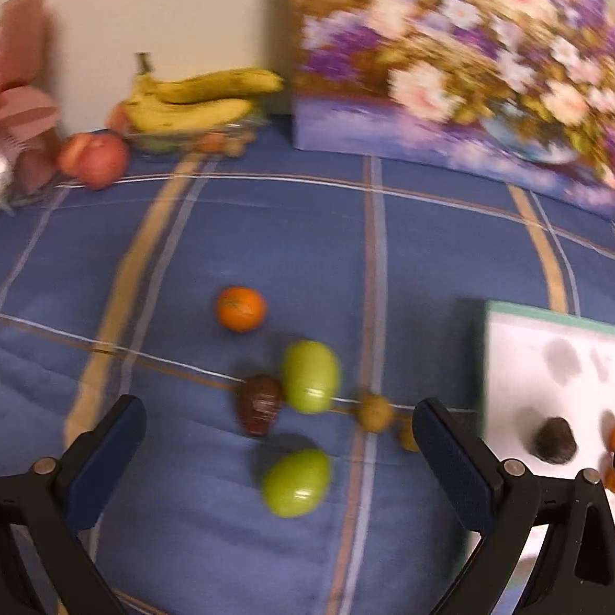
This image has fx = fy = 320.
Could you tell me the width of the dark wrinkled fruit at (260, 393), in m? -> 0.030m
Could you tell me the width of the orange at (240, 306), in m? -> 0.038m
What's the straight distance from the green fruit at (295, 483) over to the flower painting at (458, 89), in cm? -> 41.5cm
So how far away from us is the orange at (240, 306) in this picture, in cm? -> 24.1cm
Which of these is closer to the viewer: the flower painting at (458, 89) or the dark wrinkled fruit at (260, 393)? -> the dark wrinkled fruit
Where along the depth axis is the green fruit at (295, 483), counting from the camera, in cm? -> 17.3cm
